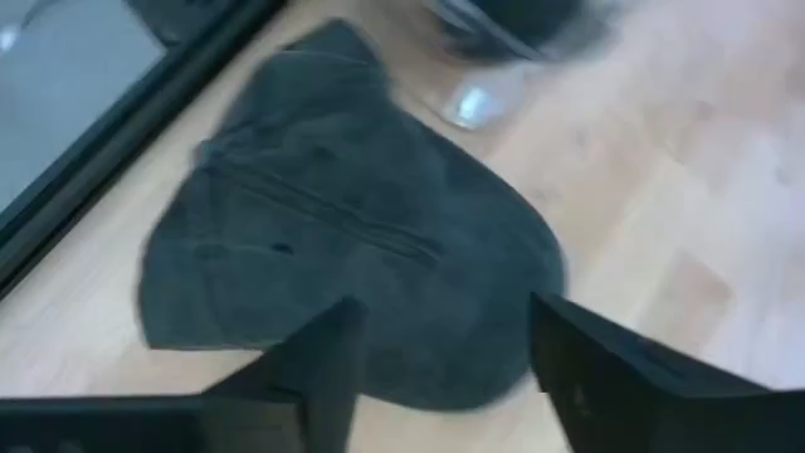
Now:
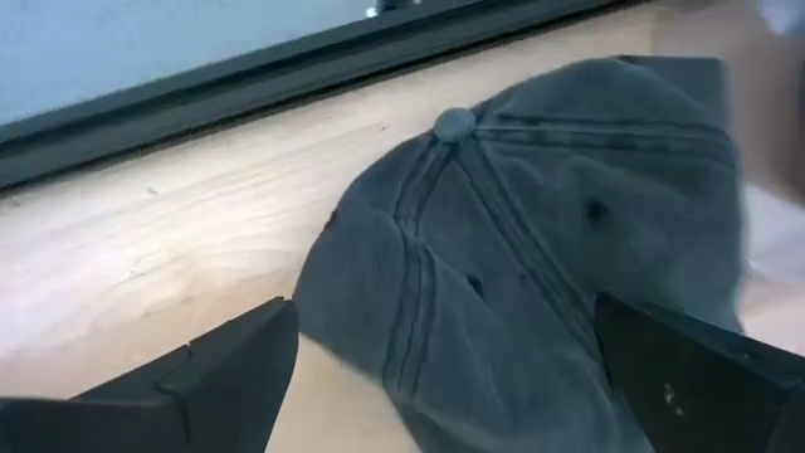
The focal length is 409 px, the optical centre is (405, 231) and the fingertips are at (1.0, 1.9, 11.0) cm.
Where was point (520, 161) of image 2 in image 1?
[262, 151]
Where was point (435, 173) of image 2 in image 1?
[209, 192]
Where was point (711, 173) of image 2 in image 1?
[370, 90]
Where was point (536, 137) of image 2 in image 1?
[259, 131]
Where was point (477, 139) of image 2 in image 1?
[221, 155]
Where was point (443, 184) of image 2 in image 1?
[218, 192]
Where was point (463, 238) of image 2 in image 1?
[263, 222]
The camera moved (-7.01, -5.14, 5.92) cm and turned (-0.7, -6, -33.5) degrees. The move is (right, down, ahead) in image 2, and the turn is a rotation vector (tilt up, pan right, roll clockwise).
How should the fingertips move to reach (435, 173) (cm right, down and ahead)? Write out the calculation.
Match in image 1: (209, 192)
Lens distortion: small
With the camera's turn undone = (209, 192) rotated by (0.7, 6, 33.5) degrees = (309, 102)
Parallax in x = 309 - 435 = -126 px
Pixels from centre = 309 - 405 = -96 px
Depth = (focal length * move right - pixels from centre * move ahead) / parallax = (409 * (-7.01) - (-96) * 5.92) / (-126) = (-2867.09 - (-568.32)) / (-126) = -2298.77 / (-126) = 18.2 cm
Right of the camera = (x - centre x) * depth / focal length = (435 - 405) * 18.2 / 409 = 1.3 cm
Down from the camera = (y - centre y) * depth / focal length = (173 - 231) * 18.2 / 409 = -2.6 cm
Offset = (right, down, depth) - fingertips = (1.3, -2.6, 18.2) - (1.0, 1.9, 11.0) = (0.3, -4.5, 7.2) cm
Between the fingers? no
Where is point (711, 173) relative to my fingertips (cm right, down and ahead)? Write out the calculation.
Match in image 1: (370, 90)
Lens distortion: small
With the camera's turn undone = (370, 90) rotated by (0.7, 6, 33.5) degrees = (496, 100)
Parallax in x = 496 - 711 = -215 px
Pixels from centre = 496 - 405 = 91 px
Depth = (focal length * move right - pixels from centre * move ahead) / parallax = (409 * (-7.01) - 91 * 5.92) / (-215) = (-2867.09 - 538.72) / (-215) = -3405.81 / (-215) = 15.8 cm
Right of the camera ≈ 12.0 cm
Down from the camera ≈ -2.3 cm
Offset = (right, down, depth) - fingertips = (12.0, -2.3, 15.8) - (1.0, 1.9, 11.0) = (11.0, -4.2, 4.8) cm
Between the fingers? no
